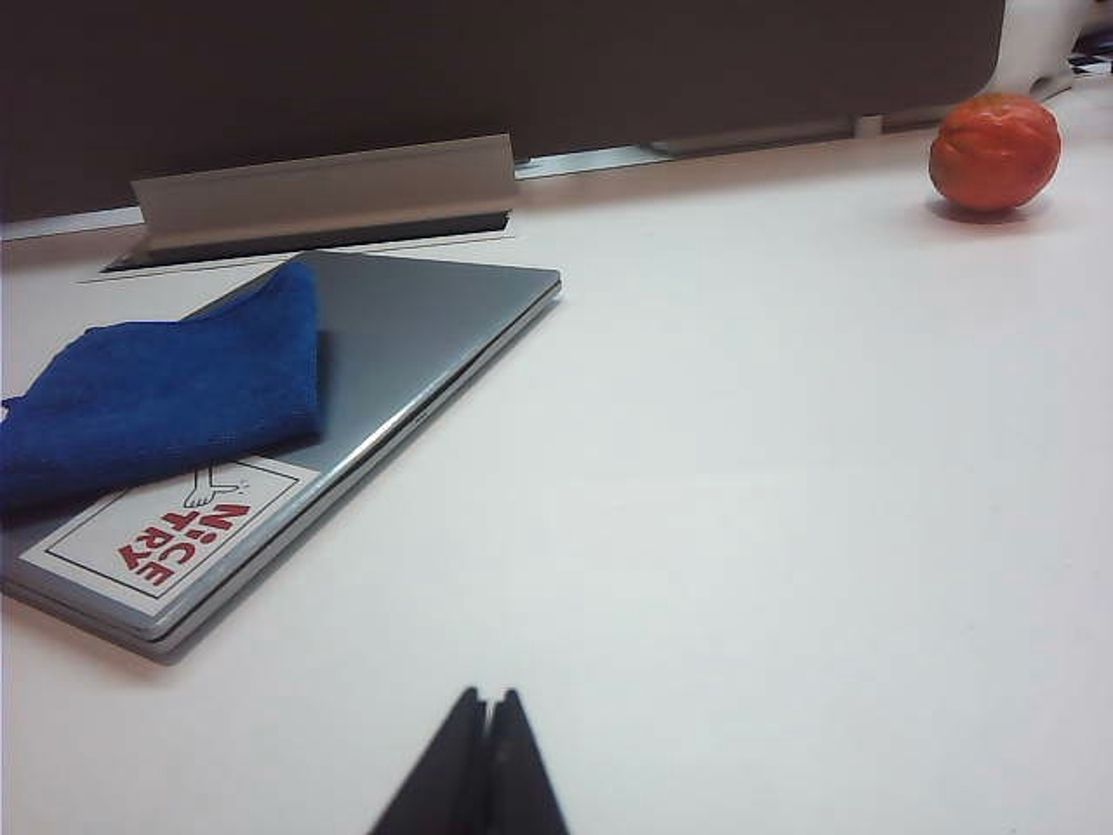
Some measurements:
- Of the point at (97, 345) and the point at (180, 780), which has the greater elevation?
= point at (97, 345)
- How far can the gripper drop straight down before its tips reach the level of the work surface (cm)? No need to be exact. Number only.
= 14
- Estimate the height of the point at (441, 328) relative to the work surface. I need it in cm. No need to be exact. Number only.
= 2
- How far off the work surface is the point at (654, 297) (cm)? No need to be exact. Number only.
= 0
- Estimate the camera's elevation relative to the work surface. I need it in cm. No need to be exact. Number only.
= 22
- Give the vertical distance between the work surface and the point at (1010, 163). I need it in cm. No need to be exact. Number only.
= 4
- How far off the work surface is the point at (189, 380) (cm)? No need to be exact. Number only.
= 4
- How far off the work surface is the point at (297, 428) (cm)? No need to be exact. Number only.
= 3
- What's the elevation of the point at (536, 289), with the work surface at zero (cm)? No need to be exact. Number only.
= 2
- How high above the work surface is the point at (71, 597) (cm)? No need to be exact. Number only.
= 2
